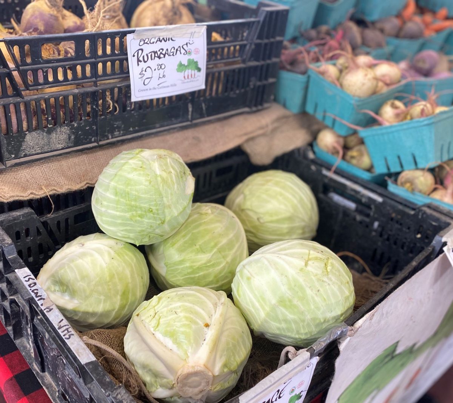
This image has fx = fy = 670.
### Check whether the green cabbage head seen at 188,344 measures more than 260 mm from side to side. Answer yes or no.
No

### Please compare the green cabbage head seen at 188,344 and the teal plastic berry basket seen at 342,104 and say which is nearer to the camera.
The green cabbage head

